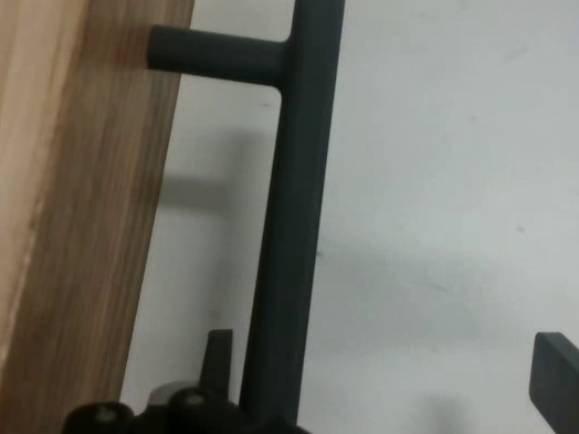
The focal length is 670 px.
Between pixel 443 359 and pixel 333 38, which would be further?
pixel 443 359

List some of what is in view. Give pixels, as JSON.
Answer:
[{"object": "handle", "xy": [292, 208]}]

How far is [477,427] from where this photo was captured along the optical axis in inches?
9.56

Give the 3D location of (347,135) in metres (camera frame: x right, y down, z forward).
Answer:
(0.024, -0.034, 0.277)

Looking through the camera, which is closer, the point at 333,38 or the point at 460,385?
the point at 333,38

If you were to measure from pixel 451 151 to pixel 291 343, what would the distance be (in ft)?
0.473

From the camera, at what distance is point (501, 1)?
0.970 feet

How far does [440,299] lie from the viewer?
0.842 feet

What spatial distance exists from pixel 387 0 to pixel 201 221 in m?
0.127

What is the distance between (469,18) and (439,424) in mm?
170

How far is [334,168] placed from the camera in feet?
0.896

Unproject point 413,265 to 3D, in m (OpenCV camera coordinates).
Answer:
(0.048, 0.019, 0.261)

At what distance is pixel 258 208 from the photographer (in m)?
0.267

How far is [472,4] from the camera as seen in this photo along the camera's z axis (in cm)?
29.5

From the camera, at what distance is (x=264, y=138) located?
27.7cm

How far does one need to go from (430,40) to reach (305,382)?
0.504 feet

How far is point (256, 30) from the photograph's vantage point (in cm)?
29.2

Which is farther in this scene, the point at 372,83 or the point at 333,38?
the point at 372,83
